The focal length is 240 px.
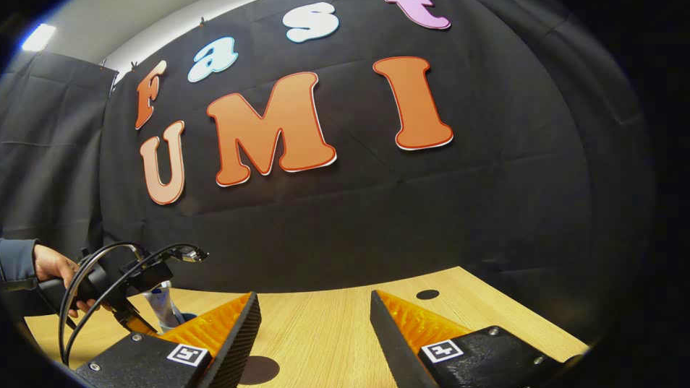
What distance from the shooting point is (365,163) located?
21.79 inches

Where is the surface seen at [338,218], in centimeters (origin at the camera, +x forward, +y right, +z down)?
(57.3, -1.6, 6.9)

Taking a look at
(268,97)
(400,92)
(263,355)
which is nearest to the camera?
(263,355)

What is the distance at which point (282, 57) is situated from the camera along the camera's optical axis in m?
0.58

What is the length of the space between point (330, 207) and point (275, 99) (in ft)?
1.21

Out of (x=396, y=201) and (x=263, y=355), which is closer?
(x=263, y=355)

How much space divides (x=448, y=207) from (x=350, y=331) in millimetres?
381

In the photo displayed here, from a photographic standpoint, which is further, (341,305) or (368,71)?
(368,71)

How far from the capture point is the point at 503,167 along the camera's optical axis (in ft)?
1.61

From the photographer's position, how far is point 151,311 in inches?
15.88

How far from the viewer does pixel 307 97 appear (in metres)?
0.56

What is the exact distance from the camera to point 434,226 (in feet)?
1.76

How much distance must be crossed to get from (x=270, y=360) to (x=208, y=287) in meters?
0.52

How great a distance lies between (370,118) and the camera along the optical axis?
54.5cm

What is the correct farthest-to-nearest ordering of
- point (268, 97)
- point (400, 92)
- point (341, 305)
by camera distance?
point (268, 97) > point (400, 92) > point (341, 305)

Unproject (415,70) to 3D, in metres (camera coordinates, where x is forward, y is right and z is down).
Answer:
(0.514, 0.200, -0.366)

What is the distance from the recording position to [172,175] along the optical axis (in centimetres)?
65.7

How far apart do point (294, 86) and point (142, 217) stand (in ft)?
2.73

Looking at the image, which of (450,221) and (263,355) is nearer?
(263,355)

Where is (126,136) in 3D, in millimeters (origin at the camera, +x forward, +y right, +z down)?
(701, -1020, -323)

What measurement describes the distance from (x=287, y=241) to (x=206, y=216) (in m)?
0.29

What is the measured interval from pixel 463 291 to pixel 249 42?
3.399 feet

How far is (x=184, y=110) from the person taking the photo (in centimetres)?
63.9
